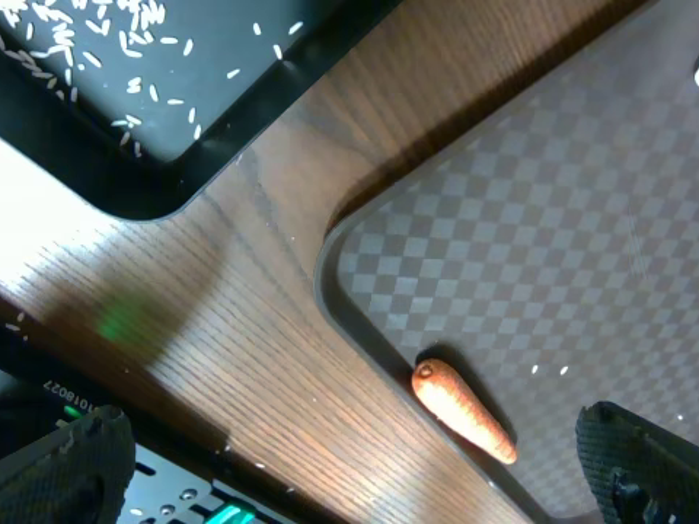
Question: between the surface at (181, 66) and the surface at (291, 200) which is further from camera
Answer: The surface at (291, 200).

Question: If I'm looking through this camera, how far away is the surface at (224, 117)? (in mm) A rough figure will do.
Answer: ~205 mm.

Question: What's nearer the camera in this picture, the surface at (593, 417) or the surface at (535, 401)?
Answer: The surface at (593, 417).

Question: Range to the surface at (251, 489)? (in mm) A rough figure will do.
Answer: ~325 mm.

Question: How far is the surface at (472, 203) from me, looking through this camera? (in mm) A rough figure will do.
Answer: ~252 mm.

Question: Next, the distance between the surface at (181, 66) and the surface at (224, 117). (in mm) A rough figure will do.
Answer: ~26 mm.

